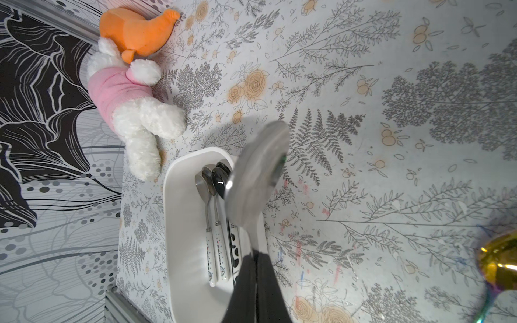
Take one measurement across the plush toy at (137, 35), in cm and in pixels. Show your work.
Actual size ≈ 16.5 cm
Edge pixels: (100, 35), (169, 36)
Size in pixels = sqrt((169 - 100)^2 + (36 - 35)^2) = 69 px
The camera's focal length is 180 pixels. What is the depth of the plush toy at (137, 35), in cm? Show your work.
Distance = focal length * actual size / size in pixels = 180 * 16.5 / 69 = 43.0 cm
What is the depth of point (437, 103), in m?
0.167
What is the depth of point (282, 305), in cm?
6.2
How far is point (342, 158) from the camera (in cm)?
21.0
